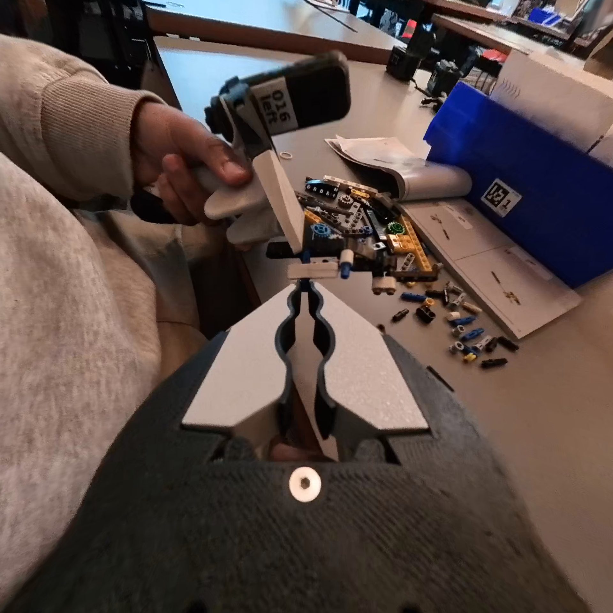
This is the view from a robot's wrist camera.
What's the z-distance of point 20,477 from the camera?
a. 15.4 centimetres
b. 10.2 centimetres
b. 10.2 centimetres
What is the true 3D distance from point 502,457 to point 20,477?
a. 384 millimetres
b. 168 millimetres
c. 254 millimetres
c. 254 millimetres
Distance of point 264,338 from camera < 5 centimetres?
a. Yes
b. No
b. No
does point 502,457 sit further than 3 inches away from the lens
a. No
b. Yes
b. Yes
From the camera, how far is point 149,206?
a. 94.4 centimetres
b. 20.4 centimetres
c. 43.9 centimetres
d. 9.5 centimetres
b. 20.4 centimetres
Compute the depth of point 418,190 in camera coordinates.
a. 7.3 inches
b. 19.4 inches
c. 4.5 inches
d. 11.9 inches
d. 11.9 inches
